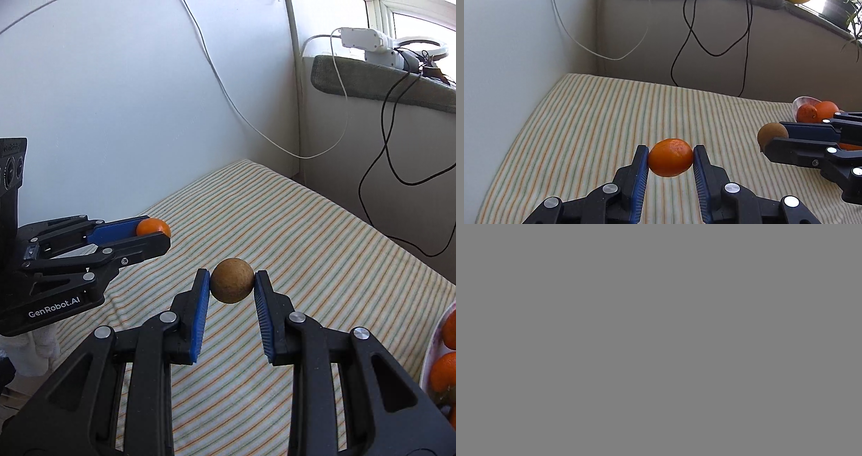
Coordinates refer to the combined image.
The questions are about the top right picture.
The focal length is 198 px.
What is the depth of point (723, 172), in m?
0.093
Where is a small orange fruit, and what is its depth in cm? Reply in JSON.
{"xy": [671, 157], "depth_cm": 11.0}
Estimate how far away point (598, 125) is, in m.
0.251
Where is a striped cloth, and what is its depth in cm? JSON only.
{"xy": [598, 117], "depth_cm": 26.0}
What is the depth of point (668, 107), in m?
0.302
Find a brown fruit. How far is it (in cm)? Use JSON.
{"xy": [772, 133], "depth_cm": 13.0}
